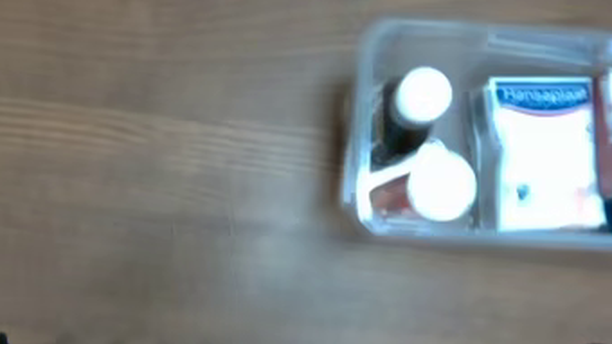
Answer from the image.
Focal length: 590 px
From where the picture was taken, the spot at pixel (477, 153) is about 17.9 inches away.
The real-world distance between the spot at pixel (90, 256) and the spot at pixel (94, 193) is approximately 1.8 inches.
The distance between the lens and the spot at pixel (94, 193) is 16.5 inches.
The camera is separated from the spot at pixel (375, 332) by 17.0 inches.
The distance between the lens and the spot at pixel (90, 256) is 16.3 inches.
